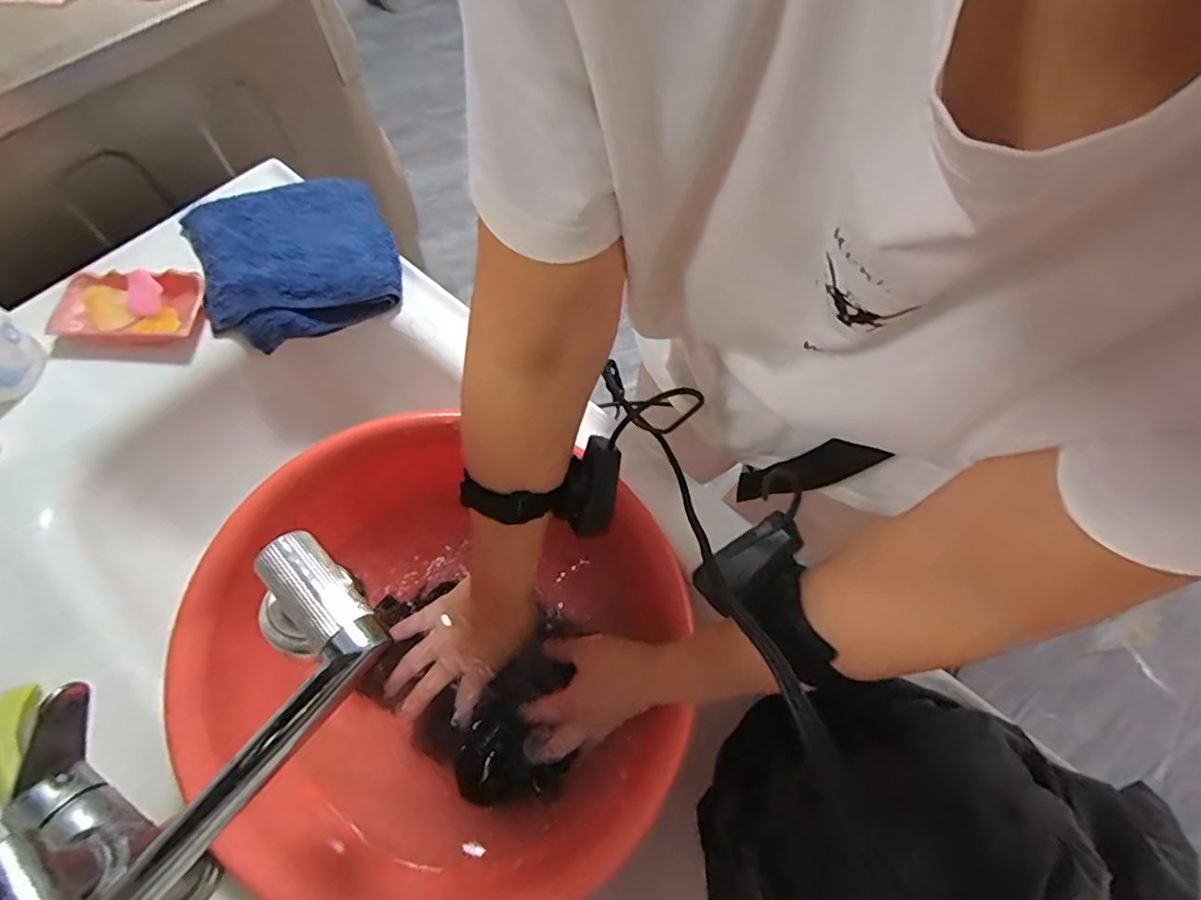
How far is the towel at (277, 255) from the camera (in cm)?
59.1
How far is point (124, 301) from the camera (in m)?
0.54
